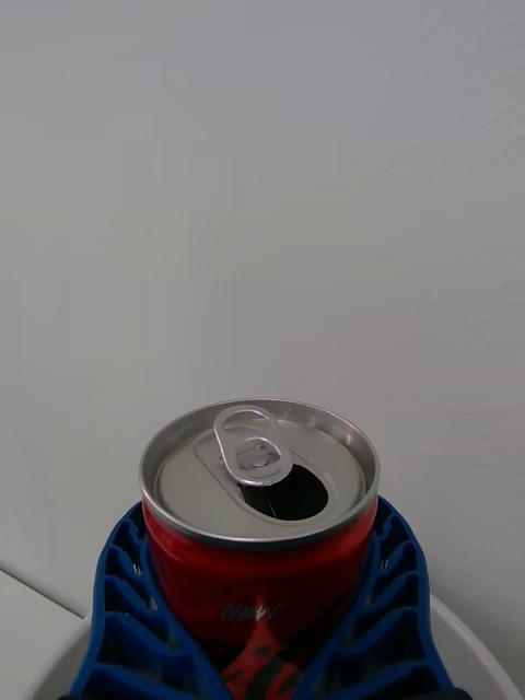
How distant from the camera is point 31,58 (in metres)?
0.220

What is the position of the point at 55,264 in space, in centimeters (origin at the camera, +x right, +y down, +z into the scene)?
(-13.0, -5.5, 27.0)

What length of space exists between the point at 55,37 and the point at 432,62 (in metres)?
0.181

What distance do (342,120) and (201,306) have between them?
11.2 centimetres

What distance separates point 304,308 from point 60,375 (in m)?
0.202

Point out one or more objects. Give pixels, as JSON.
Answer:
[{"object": "can", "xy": [260, 515]}]

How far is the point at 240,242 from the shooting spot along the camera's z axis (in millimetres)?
205

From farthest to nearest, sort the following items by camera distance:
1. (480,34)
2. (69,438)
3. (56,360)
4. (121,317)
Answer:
(69,438)
(56,360)
(121,317)
(480,34)

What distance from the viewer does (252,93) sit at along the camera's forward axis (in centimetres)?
17.6

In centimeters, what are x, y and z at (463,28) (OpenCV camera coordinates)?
(6.6, -10.5, 13.8)

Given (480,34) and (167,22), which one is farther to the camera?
(167,22)

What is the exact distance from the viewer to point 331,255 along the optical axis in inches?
7.34

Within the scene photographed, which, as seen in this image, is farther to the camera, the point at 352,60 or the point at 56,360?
the point at 56,360

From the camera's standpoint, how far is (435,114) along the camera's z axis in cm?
15.0

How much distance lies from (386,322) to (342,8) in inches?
4.63

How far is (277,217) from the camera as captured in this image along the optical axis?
0.192 metres

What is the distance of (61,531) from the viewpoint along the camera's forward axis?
409mm

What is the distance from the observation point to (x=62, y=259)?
0.265m
